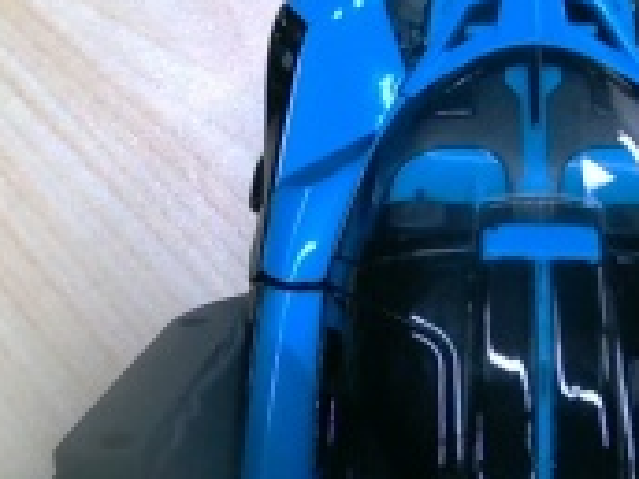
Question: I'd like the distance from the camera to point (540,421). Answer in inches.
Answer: 2.8 inches

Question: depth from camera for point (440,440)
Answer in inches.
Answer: 2.9 inches

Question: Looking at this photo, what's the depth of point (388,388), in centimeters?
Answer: 7.7 centimeters

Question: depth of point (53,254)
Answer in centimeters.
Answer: 12.7 centimeters

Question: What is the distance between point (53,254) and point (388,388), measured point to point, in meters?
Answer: 0.068 meters

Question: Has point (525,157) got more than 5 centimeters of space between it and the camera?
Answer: yes

